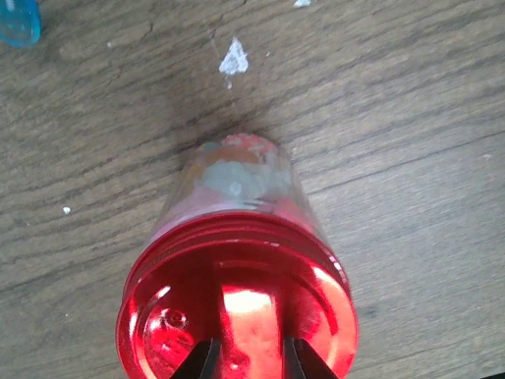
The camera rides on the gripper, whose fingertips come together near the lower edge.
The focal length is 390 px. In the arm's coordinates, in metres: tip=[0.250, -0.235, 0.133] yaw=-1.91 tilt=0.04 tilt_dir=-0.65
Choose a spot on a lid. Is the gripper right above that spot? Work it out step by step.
Lid: pixel (244, 279)
Spot straight below the gripper: (253, 355)
Offset right in the picture ≈ -0.001 m
Offset up in the picture ≈ 0.022 m
Picture right, in the arm's axes = (cos(yaw), sin(yaw)) = (cos(-1.91), sin(-1.91)) = (-0.333, -0.943)
Picture up, in the arm's axes = (-sin(yaw), cos(yaw)) = (0.943, -0.333)
Move = offset right × picture right + offset up × picture up = -0.001 × (-0.333, -0.943) + 0.022 × (0.943, -0.333) = (0.021, -0.006) m
New position = tip + move = (0.250, -0.235) + (0.021, -0.006) = (0.271, -0.241) m
Length of the move = √(0.021² + (-0.006)²) = 0.022 m
Lined up (within 0.02 m)? 0.022 ≥ 0.02, so no
